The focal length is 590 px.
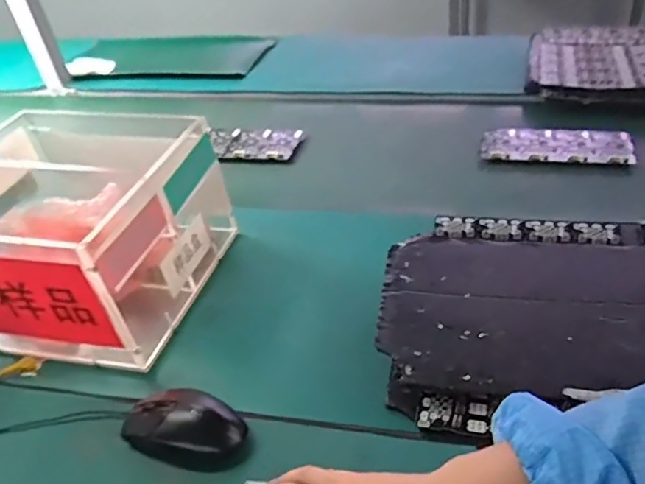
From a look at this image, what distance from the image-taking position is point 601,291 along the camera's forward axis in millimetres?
589

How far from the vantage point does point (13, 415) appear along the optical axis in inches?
22.82

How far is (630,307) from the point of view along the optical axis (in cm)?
56.9

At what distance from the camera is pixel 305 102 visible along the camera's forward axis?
112.8 cm

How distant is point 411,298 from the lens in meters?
0.613

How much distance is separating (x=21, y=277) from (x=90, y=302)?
6.8cm

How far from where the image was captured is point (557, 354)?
0.537 metres

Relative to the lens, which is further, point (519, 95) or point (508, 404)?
point (519, 95)

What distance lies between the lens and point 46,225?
72.8 cm

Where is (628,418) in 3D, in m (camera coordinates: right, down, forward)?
(0.190, 0.109, 0.345)

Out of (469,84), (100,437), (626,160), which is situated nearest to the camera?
(100,437)

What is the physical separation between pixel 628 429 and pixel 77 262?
466 millimetres

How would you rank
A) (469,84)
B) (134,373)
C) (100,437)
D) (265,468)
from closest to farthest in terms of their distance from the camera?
(265,468)
(100,437)
(134,373)
(469,84)

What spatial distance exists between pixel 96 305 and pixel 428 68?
805mm

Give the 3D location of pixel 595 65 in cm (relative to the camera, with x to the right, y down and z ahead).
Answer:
(48.0, -30.8, 103.8)

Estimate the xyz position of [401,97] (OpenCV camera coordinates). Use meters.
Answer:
(0.141, -0.251, 1.062)

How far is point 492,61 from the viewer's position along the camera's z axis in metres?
1.076

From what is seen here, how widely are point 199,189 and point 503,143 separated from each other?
0.480 meters

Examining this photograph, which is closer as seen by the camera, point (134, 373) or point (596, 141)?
point (134, 373)

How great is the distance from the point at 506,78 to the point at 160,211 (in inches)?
27.36

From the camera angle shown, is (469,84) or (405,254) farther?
(469,84)

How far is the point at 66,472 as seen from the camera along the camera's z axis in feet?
1.716

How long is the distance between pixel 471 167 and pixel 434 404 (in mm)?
476
